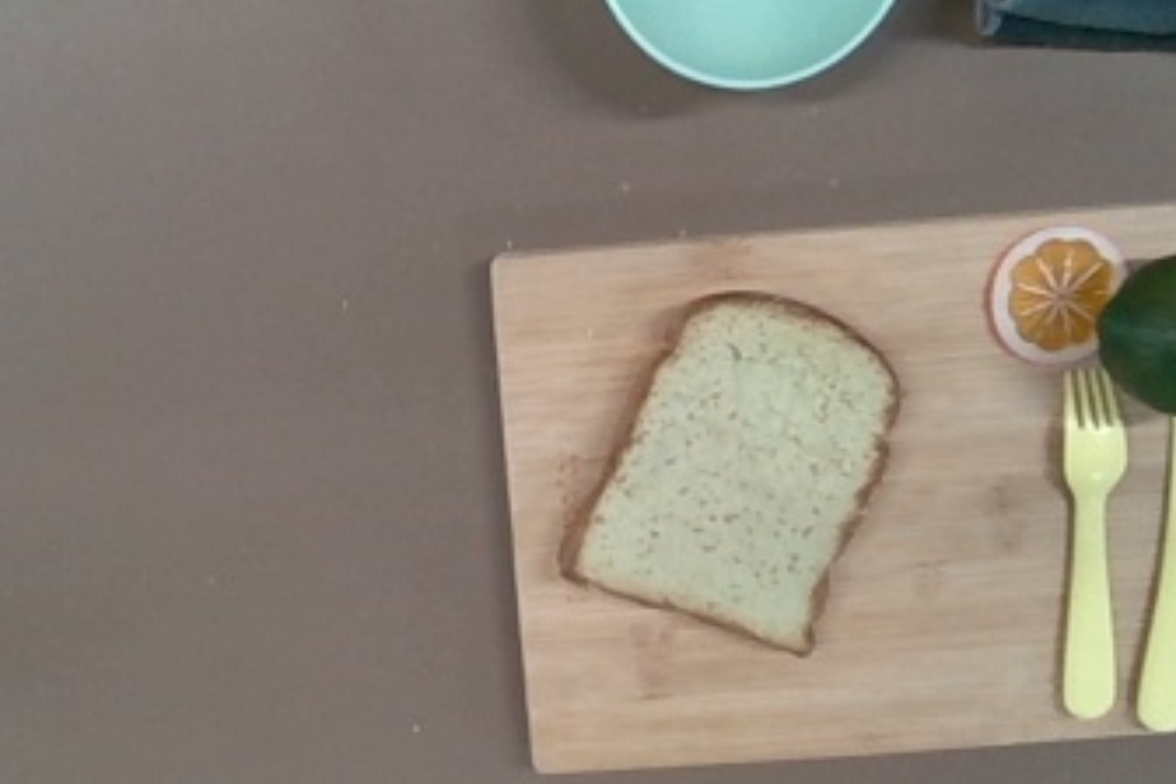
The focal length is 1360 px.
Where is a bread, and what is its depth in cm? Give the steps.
Location: (722, 512)
Endpoints: (682, 610), (805, 305)
Size in pixels = sqrt((805 - 682)^2 + (610 - 305)^2) = 329 px
True size ≈ 14.4 cm
Depth = focal length * true size / size in pixels = 1360 * 14.4 / 329 = 59.5 cm
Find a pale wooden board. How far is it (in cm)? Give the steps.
Location: (939, 624)
Endpoints: (889, 227), (929, 747)
Size in pixels = sqrt((929 - 889)^2 + (747 - 227)^2) = 522 px
True size ≈ 23.4 cm
Depth = focal length * true size / size in pixels = 1360 * 23.4 / 522 = 61.0 cm
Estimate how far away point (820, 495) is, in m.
0.579
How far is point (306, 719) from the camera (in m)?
0.628
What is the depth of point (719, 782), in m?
0.625
